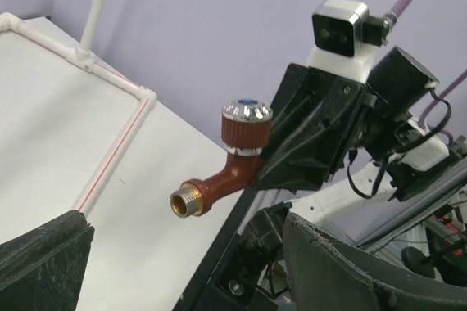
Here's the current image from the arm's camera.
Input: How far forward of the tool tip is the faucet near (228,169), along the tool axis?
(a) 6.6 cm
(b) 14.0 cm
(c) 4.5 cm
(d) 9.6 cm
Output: d
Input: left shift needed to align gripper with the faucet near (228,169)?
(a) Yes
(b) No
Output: b
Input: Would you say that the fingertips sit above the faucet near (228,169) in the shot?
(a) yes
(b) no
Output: b
